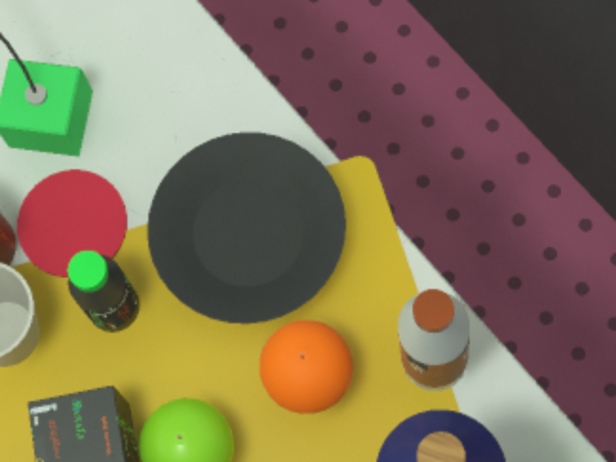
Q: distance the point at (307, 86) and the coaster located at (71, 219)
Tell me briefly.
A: Around 75 cm, point to point.
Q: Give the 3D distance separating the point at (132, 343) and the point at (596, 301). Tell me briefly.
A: I get 79 cm.
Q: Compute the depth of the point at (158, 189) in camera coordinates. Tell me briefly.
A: Looks like 151 cm.
